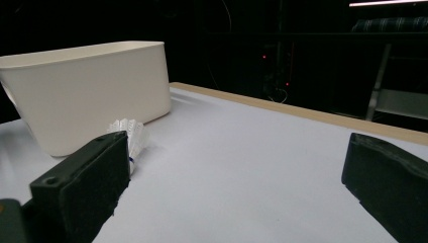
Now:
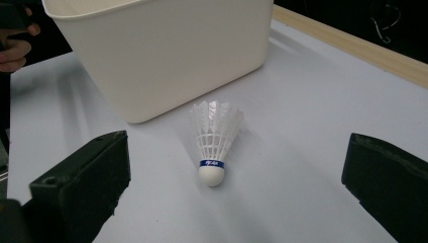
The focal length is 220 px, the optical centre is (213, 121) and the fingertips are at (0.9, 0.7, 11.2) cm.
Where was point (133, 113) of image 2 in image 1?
[61, 144]
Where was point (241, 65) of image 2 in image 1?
[151, 110]
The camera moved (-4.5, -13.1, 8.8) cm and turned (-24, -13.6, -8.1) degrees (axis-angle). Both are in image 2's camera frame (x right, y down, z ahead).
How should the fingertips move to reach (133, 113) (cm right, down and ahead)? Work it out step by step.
In image 1: (61, 144)
Lens distortion: small
Corrected for the turn = (61, 144) rotated by (24, 13.6, 8.1) degrees = (127, 35)
Shift in y = 35 - 113 = -78 px
Pixels from centre = 35 - 121 = -86 px
Depth = (focal length · move down - pixels from centre · move ahead) / shift = (220 · (-13.1) - (-86) · 8.8) / (-78) = (-2882 - (-756.8)) / (-78) = -2125.2 / (-78) = 27.2 cm
Right of the camera = (x - centre x) · depth / focal length = (133 - 213) · 27.2 / 220 = -9.9 cm
Down from the camera = (y - centre y) · depth / focal length = (113 - 121) · 27.2 / 220 = -1.0 cm
Offset = (right, down, depth) - fingertips = (-9.9, -1.0, 27.2) - (0.9, 0.7, 11.2) = (-10.8, -1.7, 16.0) cm
Between the fingers? no
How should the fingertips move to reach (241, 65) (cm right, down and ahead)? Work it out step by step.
In image 1: (151, 110)
Lens distortion: small
Corrected for the turn = (151, 110) rotated by (24, 13.6, 8.1) degrees = (211, 6)
Shift in y = 6 - 65 = -59 px
Pixels from centre = 6 - 121 = -115 px
Depth = (focal length · move down - pixels from centre · move ahead) / shift = (220 · (-13.1) - (-115) · 8.8) / (-59) = (-2882 - (-1012)) / (-59) = -1870 / (-59) = 31.7 cm
Right of the camera = (x - centre x) · depth / focal length = (241 - 213) · 31.7 / 220 = 4.0 cm
Down from the camera = (y - centre y) · depth / focal length = (65 - 121) · 31.7 / 220 = -8.1 cm
Offset = (right, down, depth) - fingertips = (4.0, -8.1, 31.7) - (0.9, 0.7, 11.2) = (3.1, -8.8, 20.5) cm
Between the fingers? no
